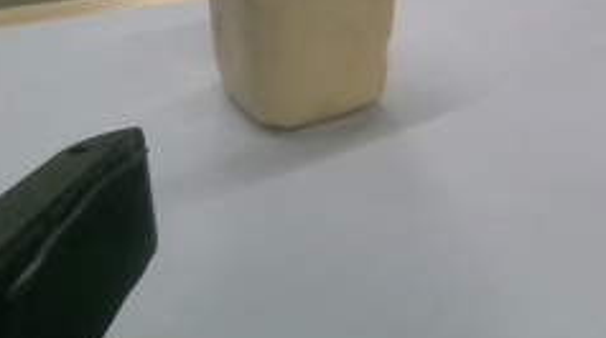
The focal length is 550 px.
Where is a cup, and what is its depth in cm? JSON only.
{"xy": [301, 3], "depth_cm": 25.2}
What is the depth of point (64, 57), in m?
0.35
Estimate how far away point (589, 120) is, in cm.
31.8
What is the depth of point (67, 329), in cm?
6.7
